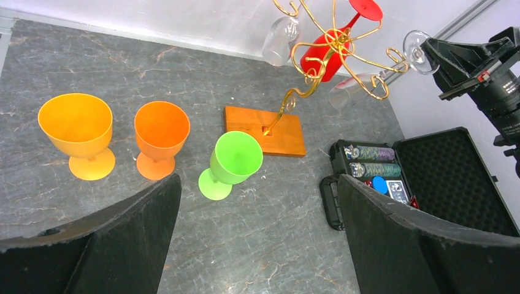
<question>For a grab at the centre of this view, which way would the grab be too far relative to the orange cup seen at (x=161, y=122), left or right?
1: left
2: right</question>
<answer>2</answer>
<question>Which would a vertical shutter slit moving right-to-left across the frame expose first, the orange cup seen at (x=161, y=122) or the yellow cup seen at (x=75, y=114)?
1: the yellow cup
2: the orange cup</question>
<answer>2</answer>
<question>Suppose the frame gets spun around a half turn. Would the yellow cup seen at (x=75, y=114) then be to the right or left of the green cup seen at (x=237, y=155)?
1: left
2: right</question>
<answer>2</answer>
